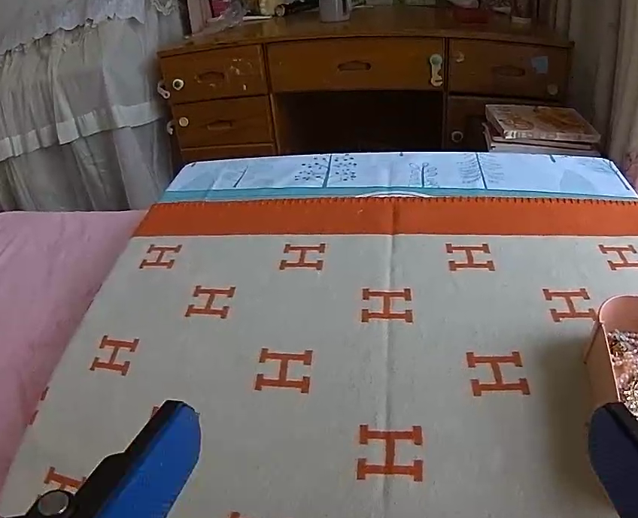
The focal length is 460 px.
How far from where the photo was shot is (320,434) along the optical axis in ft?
1.057

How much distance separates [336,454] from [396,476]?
45mm

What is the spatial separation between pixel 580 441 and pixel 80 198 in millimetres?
1622

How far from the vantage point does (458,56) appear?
1097mm

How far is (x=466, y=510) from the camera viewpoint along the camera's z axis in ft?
0.845

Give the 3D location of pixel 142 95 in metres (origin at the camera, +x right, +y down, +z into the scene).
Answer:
(-0.574, -0.515, 1.338)

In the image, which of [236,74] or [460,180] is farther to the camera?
[236,74]

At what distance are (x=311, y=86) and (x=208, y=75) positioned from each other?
314 mm

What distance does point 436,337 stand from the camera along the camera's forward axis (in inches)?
14.90

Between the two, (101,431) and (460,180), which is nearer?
(101,431)

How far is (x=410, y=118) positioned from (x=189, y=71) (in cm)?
68.6

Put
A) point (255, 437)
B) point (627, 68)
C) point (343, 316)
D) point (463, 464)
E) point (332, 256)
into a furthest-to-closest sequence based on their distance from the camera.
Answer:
point (627, 68) > point (332, 256) > point (343, 316) > point (255, 437) > point (463, 464)

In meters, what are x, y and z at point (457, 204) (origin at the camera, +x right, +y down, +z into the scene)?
(0.164, -0.066, 0.531)

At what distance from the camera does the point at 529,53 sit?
1042 mm

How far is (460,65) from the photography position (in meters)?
1.108

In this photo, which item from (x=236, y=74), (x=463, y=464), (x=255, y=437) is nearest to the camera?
(x=463, y=464)

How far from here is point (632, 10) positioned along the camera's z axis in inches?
24.98

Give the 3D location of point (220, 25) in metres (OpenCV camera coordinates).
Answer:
(-0.359, -0.794, 1.419)

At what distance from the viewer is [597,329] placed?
306 millimetres

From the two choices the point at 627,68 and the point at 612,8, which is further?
the point at 612,8

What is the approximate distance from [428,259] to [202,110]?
3.582ft

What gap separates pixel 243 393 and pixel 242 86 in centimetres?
110.5

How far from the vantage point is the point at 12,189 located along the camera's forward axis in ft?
4.833
